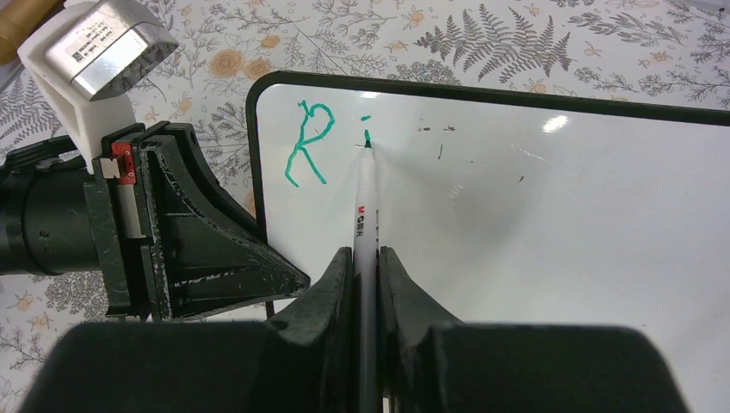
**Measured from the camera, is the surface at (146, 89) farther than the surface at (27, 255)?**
yes

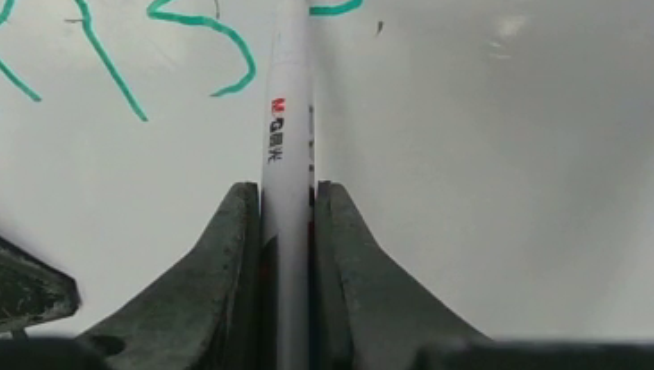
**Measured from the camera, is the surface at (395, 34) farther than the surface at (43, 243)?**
no

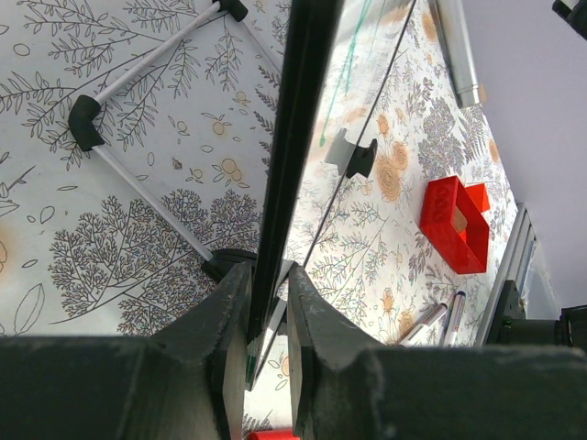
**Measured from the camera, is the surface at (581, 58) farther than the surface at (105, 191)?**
yes

